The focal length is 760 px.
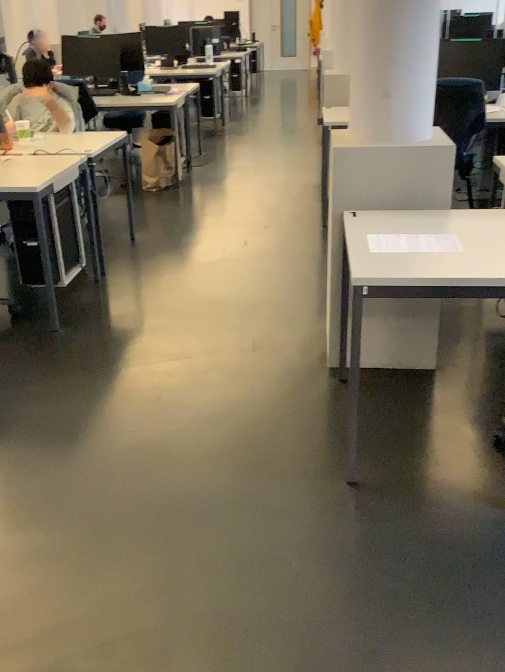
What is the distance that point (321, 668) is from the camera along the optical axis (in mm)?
1825

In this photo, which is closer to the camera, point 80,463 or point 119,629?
point 119,629

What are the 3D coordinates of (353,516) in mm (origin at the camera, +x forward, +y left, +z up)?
(2379, -317, -565)

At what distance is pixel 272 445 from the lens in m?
2.78

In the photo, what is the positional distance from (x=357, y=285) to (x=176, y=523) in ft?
3.04

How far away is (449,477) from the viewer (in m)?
2.57

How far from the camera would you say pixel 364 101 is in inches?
119

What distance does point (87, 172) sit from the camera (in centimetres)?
453

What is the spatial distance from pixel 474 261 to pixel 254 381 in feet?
3.96

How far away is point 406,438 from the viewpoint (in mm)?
2812

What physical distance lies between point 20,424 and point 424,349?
69.7 inches

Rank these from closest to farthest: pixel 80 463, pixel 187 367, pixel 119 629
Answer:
pixel 119 629
pixel 80 463
pixel 187 367

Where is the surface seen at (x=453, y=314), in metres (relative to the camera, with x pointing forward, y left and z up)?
(3.80, -1.00, 0.11)

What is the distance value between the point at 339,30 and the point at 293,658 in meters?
2.33

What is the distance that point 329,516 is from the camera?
2.38 metres

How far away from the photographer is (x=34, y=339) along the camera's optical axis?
3.73 meters

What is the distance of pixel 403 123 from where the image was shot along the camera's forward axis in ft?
9.93

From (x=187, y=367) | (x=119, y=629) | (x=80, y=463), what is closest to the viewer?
(x=119, y=629)

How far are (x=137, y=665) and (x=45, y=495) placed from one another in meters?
0.83

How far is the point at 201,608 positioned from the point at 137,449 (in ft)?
2.86

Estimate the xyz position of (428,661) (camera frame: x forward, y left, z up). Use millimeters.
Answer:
(1841, -425, -789)
